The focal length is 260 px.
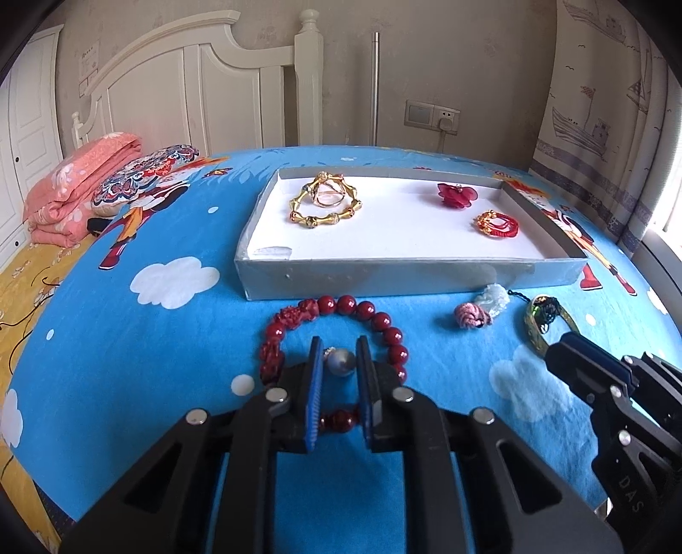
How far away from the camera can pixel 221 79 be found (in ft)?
2.022

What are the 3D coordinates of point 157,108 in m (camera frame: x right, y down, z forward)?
(-0.726, -0.688, 0.681)

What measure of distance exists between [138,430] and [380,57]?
0.910 metres

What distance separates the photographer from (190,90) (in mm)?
642

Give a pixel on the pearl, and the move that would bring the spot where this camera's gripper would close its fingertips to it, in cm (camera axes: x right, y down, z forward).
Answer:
(340, 362), offset (0.0, 0.3, -1.3)

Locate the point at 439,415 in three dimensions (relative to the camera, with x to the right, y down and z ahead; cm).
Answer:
(2.9, 4.0, 6.6)

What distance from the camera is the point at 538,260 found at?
0.153 m

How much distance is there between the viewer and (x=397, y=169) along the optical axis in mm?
271

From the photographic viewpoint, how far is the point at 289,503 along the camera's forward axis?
77 mm

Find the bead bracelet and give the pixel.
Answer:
(337, 337)

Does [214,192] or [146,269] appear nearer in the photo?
[146,269]

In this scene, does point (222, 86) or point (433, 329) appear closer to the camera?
point (433, 329)

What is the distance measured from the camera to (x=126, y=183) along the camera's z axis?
1.534ft

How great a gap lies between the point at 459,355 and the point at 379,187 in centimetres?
20.7

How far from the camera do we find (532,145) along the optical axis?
2.038ft

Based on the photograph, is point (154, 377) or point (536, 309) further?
point (536, 309)

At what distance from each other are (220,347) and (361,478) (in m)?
0.101

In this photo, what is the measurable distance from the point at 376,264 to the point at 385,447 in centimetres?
9.9

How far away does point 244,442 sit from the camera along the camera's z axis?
56 mm
